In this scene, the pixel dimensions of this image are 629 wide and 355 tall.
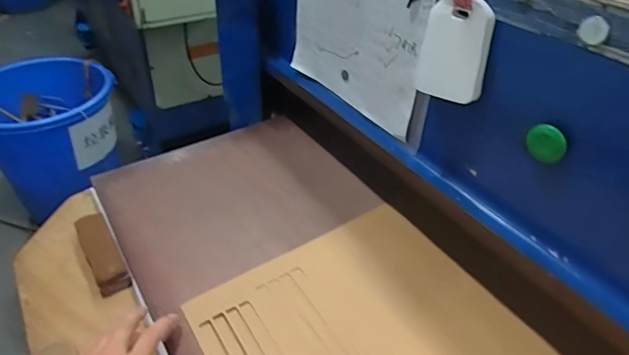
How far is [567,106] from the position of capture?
0.459 meters

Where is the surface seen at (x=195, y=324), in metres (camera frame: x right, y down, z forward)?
(-0.145, 0.179, 0.547)

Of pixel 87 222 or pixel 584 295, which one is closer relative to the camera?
pixel 584 295

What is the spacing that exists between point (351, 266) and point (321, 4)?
0.412 meters

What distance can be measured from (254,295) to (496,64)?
40.6cm

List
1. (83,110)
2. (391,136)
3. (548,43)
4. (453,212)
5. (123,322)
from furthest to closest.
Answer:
1. (83,110)
2. (391,136)
3. (453,212)
4. (123,322)
5. (548,43)

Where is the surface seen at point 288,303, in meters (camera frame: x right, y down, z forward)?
(-0.033, 0.164, 0.586)

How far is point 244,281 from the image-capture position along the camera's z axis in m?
0.602

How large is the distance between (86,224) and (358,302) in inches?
16.99

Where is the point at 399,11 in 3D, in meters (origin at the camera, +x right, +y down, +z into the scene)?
(0.109, -0.212, 0.571)

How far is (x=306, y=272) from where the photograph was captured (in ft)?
2.048

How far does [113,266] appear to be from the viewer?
61.4 centimetres

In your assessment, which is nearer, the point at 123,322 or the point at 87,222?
the point at 123,322

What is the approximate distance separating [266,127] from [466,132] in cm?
45.3

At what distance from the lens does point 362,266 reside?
0.635m

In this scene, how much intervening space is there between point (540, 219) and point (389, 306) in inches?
8.39

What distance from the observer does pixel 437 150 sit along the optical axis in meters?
0.606

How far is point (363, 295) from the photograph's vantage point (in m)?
0.601

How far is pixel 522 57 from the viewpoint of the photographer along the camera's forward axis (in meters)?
0.470

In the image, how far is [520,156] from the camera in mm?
505

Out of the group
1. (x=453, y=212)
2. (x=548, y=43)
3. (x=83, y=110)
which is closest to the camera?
(x=548, y=43)

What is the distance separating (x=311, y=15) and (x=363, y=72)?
0.490 feet

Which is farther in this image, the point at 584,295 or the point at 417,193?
the point at 417,193
